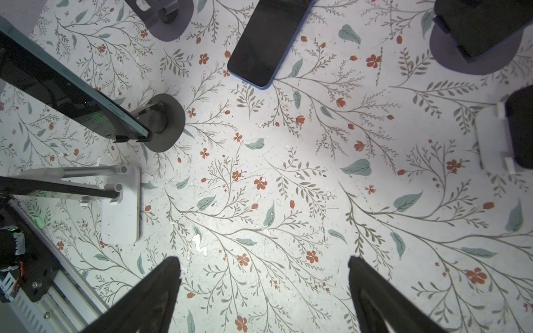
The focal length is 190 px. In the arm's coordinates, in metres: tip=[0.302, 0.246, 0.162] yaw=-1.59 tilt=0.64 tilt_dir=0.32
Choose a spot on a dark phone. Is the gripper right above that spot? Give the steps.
Dark phone: pixel (480, 22)
Spot straight below the gripper: (290, 219)
Error right in the picture ≈ 0.175 m
Error up in the picture ≈ 0.172 m
Picture right, in the arm's axes = (cos(yaw), sin(yaw)) = (cos(-1.59), sin(-1.59)) = (-0.019, -1.000)
Picture up, in the arm's axes = (-sin(yaw), cos(yaw)) = (1.000, -0.019)
Move = error right * picture right + error up * picture up = 0.175 * (-0.019, -1.000) + 0.172 * (1.000, -0.019) = (0.169, -0.178) m
Target = tip + move = (0.302, 0.246) + (0.169, -0.178) = (0.471, 0.068) m
Length of the move = sqrt(0.169^2 + (-0.178)^2) = 0.245 m
Lined up (within 0.02 m)? 0.245 >= 0.02, so no
